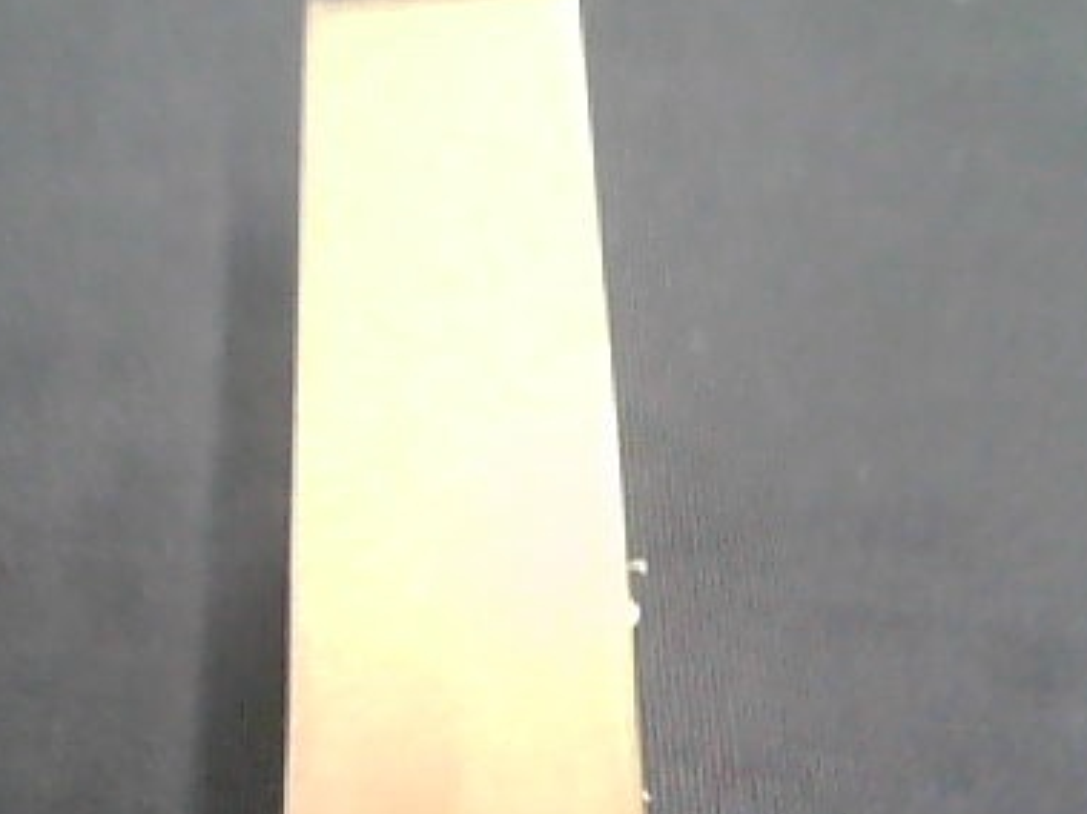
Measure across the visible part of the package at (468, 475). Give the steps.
Real size ≈ 5.4 cm
Edge pixels: (293, 475), (620, 475)
Size in pixels = 620 - 293 = 327 px
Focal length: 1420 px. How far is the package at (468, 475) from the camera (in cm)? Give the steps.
Depth = focal length × real size / size in pixels = 1420 × 5.4 / 327 = 23.4 cm
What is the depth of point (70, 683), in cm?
37.8
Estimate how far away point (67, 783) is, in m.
0.367
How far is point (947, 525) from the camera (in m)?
0.406
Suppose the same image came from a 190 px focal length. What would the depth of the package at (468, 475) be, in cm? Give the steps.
Depth = focal length × real size / size in pixels = 190 × 5.4 / 327 = 3.1 cm
